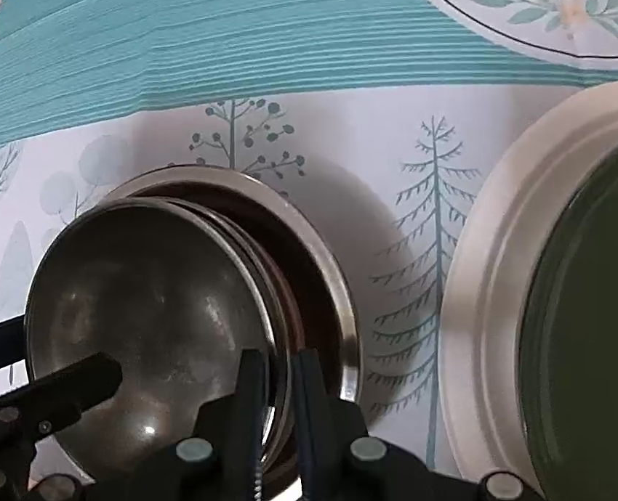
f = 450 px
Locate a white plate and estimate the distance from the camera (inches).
(494, 212), 6.6 inches
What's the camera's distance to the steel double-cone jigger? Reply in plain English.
I can't spot any steel double-cone jigger.
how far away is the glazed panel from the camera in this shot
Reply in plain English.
I don't see any glazed panel in this image.
